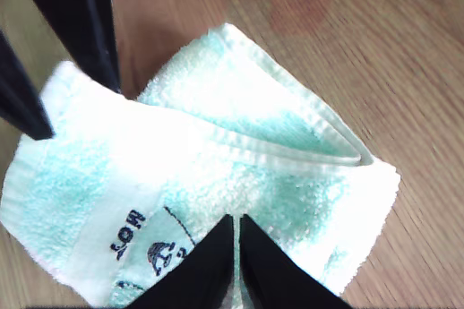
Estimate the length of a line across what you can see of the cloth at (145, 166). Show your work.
Real size ≈ 14.7 cm
Edge pixels: (6, 175), (370, 153)
Size in pixels = √((370 - 6)² + (175 - 153)²) = 365 px
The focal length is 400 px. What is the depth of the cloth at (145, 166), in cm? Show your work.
Distance from the camera = focal length · real size / size in pixels = 400 · 14.7 / 365 = 16.1 cm
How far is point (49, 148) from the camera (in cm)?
16.8
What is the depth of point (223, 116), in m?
0.168
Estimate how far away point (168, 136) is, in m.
0.167
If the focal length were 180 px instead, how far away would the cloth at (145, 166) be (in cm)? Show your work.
Distance from the camera = focal length · real size / size in pixels = 180 · 14.7 / 365 = 7.2 cm
